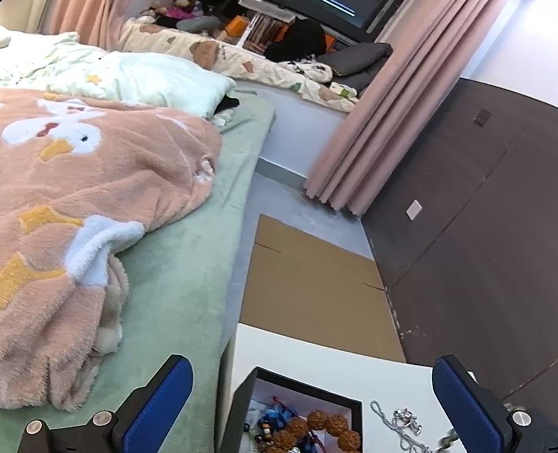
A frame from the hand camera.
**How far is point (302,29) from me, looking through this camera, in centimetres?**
156.1 centimetres

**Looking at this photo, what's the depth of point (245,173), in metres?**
0.635 metres

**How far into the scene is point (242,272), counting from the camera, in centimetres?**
102.2 centimetres

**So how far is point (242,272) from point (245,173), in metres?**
0.483 metres

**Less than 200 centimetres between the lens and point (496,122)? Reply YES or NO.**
YES

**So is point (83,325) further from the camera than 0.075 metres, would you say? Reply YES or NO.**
YES

